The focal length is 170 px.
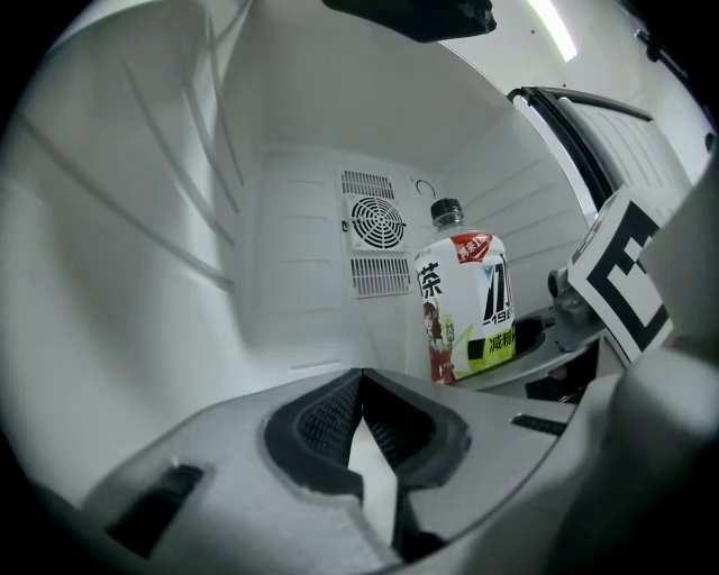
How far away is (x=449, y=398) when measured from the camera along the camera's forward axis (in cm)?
6.5
